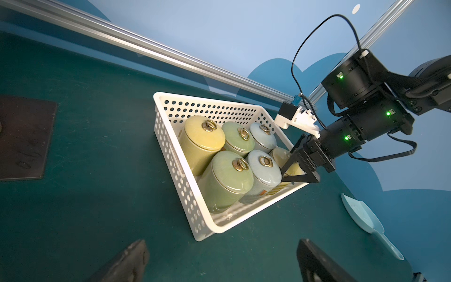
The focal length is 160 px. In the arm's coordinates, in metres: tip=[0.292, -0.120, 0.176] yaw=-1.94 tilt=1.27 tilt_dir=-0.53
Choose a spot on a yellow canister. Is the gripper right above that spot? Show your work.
Yellow canister: pixel (201, 135)
Where the gripper would land: (164, 279)
Error right in the image ≈ -0.002 m
Error up in the image ≈ 0.168 m
Image right, in the arm's axes = (cos(yaw), sin(yaw)) = (cos(-1.94), sin(-1.94)) = (-0.361, -0.933)
Image up, in the arm's axes = (-sin(yaw), cos(yaw)) = (0.933, -0.361)
Move = error right × image right + error up × image up = -0.002 × (-0.361, -0.933) + 0.168 × (0.933, -0.361) = (0.157, -0.059) m
Target = tip + move = (0.292, -0.120) + (0.157, -0.059) = (0.449, -0.179) m
Length of the move = √(0.157² + (-0.059)²) = 0.168 m
Lined up (within 0.02 m)? 0.168 ≥ 0.02, so no
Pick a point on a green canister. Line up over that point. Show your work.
Green canister: pixel (226, 181)
Where the gripper would land: (164, 279)
Error right in the image ≈ 0.046 m
Error up in the image ≈ 0.102 m
Image right, in the arm's axes = (cos(yaw), sin(yaw)) = (cos(-1.94), sin(-1.94)) = (-0.361, -0.933)
Image up, in the arm's axes = (-sin(yaw), cos(yaw)) = (0.933, -0.361)
Move = error right × image right + error up × image up = 0.046 × (-0.361, -0.933) + 0.102 × (0.933, -0.361) = (0.079, -0.080) m
Target = tip + move = (0.292, -0.120) + (0.079, -0.080) = (0.371, -0.200) m
Length of the move = √(0.079² + (-0.080)²) = 0.112 m
Lined up before the move (within 0.02 m)? 0.112 ≥ 0.02, so no
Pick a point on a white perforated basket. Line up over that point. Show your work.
White perforated basket: pixel (176, 107)
Where the gripper would land: (164, 279)
Error right in the image ≈ -0.052 m, after correcting for the viewing angle (in raw pixels, the point is right of the landing spot)
Error up in the image ≈ 0.256 m
Image right, in the arm's axes = (cos(yaw), sin(yaw)) = (cos(-1.94), sin(-1.94)) = (-0.361, -0.933)
Image up, in the arm's axes = (-sin(yaw), cos(yaw)) = (0.933, -0.361)
Move = error right × image right + error up × image up = -0.052 × (-0.361, -0.933) + 0.256 × (0.933, -0.361) = (0.258, -0.044) m
Target = tip + move = (0.292, -0.120) + (0.258, -0.044) = (0.550, -0.164) m
Length of the move = √(0.258² + (-0.044)²) = 0.262 m
Lined up before the move (within 0.02 m)? 0.262 ≥ 0.02, so no
